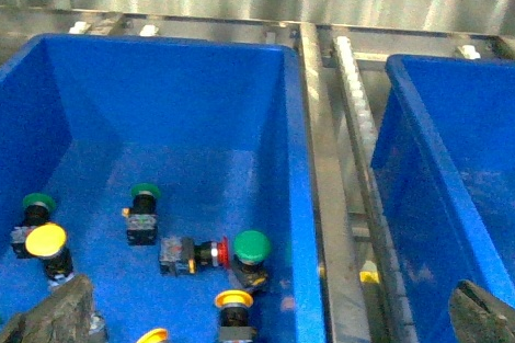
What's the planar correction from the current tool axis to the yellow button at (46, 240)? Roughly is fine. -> It's 190 mm left and 190 mm down in the gripper's frame.
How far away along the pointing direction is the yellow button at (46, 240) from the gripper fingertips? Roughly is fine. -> 280 mm along the approach axis.
